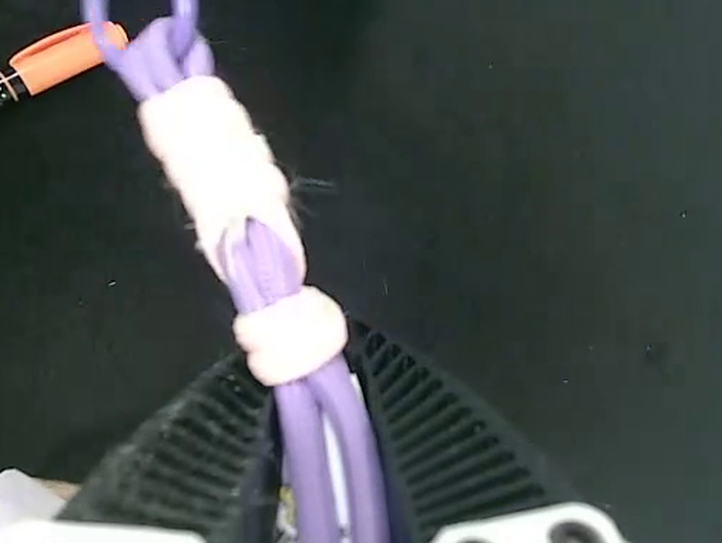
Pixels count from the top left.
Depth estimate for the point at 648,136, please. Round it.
Approximately 36 cm

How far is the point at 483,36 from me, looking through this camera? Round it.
Approximately 32 cm

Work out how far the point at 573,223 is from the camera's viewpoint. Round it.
Approximately 34 cm

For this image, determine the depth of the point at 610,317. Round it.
Approximately 35 cm

